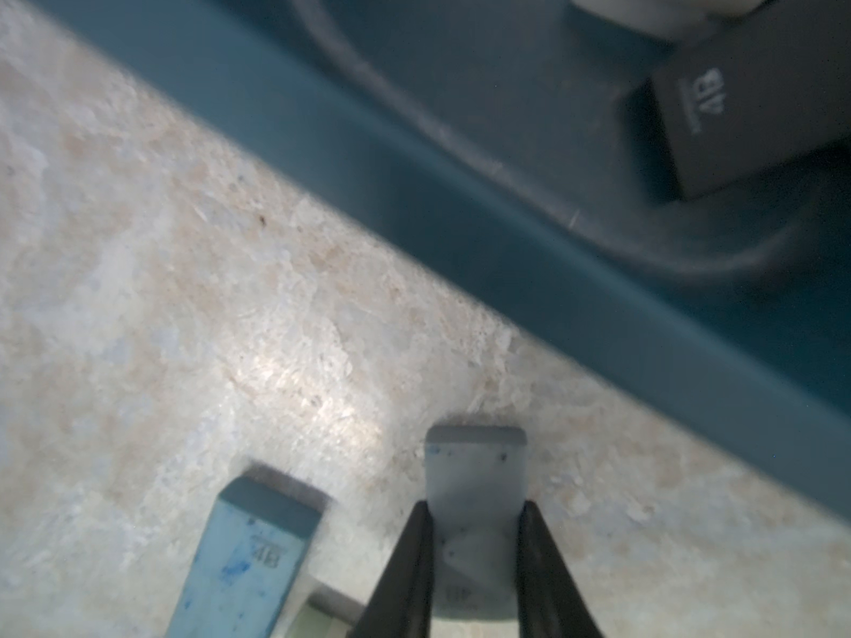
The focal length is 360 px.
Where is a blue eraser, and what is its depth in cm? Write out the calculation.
Location: (253, 545)
Endpoints: (196, 553), (288, 591)
Span in pixels = √((288 − 196)² + (591 − 553)²) = 100 px
Physical span ≈ 2.4 cm
Distance = focal length × physical span ÷ span in pixels = 360 × 2.4 ÷ 100 = 8.6 cm
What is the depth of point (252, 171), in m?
0.08
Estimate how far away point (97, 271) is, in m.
0.09
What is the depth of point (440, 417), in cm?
9.4
